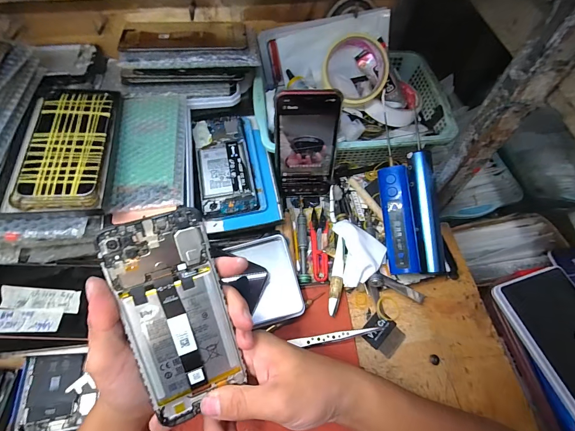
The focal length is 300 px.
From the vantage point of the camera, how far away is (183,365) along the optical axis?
9.10 inches

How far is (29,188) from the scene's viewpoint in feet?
1.022

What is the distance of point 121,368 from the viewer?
0.716 ft

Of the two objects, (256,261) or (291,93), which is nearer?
(291,93)

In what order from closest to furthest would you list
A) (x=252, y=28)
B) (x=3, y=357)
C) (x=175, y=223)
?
(x=175, y=223) < (x=3, y=357) < (x=252, y=28)

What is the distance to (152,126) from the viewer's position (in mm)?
383

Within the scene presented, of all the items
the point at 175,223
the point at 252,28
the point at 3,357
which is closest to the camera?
the point at 175,223

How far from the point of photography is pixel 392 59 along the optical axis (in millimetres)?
485

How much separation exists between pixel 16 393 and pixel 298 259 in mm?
325

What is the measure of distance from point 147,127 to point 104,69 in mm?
141

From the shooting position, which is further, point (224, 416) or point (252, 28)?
point (252, 28)

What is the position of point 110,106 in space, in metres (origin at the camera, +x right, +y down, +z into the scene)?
(-0.216, -0.133, 0.374)

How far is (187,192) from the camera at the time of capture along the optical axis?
1.162 feet

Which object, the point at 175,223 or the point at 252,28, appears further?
the point at 252,28

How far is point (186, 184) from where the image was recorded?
14.00 inches

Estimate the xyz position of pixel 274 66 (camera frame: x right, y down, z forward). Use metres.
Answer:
(-0.019, -0.225, 0.461)

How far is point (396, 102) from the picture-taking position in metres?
0.456

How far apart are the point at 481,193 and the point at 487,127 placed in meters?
0.312

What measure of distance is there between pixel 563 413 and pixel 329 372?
29.0 cm

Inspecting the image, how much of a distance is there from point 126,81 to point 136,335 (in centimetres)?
34.6

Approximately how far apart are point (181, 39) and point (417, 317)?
459 mm

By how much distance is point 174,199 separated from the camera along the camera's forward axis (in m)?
0.340

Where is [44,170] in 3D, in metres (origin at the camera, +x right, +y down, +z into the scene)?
(-0.251, -0.047, 0.317)
